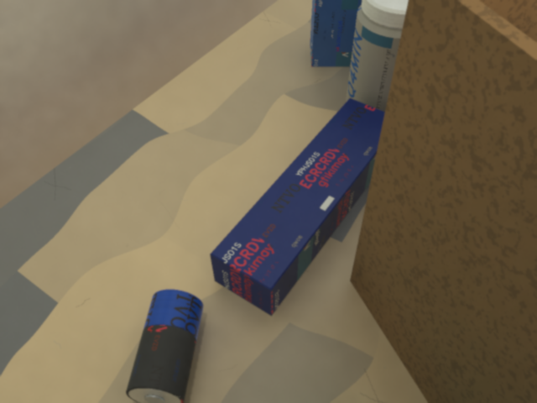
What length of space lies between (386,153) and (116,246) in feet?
0.715

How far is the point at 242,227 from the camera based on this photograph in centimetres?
34.7

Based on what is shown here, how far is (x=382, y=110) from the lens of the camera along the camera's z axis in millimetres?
440

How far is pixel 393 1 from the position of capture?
1.252ft

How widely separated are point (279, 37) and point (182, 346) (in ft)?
1.181

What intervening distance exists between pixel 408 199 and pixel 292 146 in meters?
0.205

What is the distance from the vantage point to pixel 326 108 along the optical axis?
0.475m

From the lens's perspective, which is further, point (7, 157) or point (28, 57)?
point (7, 157)

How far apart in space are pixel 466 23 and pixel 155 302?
231 mm

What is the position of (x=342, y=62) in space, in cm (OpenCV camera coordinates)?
(7.2, -13.5, 50.9)

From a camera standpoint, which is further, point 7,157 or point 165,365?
point 7,157

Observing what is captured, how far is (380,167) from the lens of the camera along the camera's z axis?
26.5 centimetres

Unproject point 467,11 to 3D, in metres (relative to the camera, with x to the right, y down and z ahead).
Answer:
(0.066, -0.063, 0.173)

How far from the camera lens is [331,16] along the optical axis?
471mm

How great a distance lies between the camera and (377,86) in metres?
0.424

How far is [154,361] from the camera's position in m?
0.291

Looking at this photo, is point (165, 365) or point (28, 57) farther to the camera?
point (28, 57)
